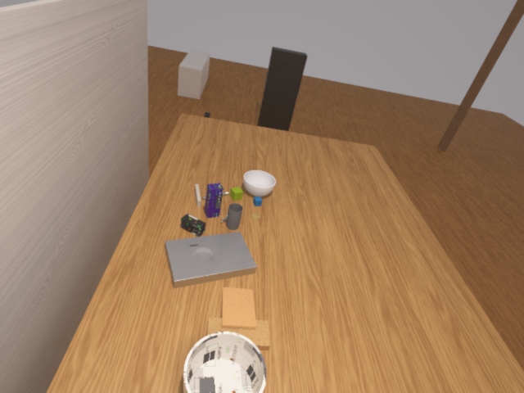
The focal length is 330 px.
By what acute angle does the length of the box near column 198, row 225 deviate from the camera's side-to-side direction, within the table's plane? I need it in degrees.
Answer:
approx. 27°
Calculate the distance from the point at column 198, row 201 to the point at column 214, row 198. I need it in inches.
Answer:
approx. 3.1 inches
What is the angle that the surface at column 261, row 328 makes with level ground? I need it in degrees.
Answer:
approx. 0°
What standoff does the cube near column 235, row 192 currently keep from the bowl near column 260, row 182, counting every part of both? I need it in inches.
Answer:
approx. 0.8 inches
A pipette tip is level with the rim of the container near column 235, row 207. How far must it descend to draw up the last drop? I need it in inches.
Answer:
approx. 2.4 inches
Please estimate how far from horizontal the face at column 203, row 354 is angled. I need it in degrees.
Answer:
approx. 85°
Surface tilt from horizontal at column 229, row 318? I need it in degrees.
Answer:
approx. 11°
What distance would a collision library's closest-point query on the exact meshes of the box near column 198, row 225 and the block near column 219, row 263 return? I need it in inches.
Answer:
approx. 0.9 inches
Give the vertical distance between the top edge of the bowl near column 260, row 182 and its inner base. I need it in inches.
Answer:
approx. 1.7 inches
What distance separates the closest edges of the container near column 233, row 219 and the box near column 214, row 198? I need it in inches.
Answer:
approx. 1.3 inches
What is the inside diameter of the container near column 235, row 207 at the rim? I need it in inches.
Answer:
approx. 1.5 inches
